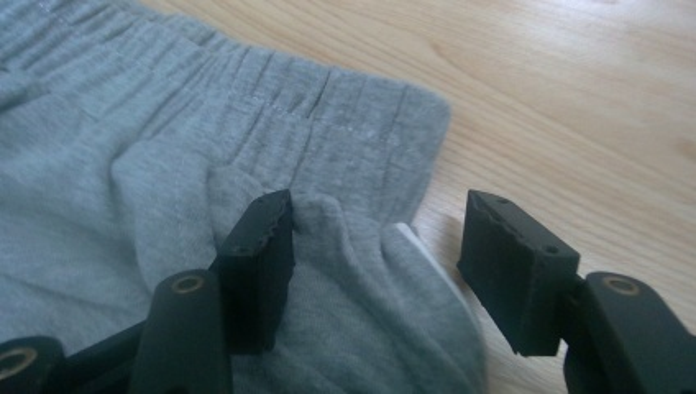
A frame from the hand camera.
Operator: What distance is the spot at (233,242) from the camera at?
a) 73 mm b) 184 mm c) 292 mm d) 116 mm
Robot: a
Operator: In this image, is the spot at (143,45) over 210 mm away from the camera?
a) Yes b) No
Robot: b
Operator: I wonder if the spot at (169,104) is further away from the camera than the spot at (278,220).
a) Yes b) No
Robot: a
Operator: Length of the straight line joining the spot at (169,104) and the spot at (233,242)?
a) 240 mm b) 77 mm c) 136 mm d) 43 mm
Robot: b
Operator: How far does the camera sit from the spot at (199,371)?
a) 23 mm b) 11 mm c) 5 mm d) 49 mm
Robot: d
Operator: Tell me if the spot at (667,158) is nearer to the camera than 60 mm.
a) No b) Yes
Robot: a
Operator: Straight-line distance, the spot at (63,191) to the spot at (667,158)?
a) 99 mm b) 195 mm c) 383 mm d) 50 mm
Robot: b
